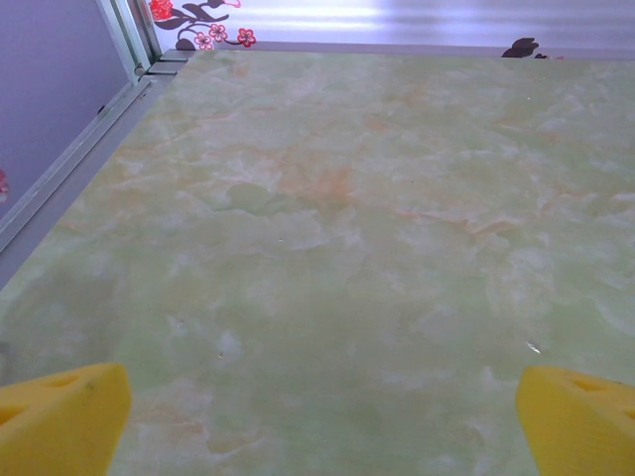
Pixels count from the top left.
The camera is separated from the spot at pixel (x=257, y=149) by 28.1 centimetres.
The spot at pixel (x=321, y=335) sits 18.2 centimetres from the camera.
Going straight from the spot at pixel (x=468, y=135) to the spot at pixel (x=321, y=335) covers 18.9 centimetres.
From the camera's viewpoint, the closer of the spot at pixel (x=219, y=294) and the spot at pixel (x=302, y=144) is the spot at pixel (x=219, y=294).
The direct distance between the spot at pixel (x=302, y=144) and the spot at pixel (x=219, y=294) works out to 13.3 centimetres.
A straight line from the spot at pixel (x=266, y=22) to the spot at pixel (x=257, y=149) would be 20.6 centimetres long.
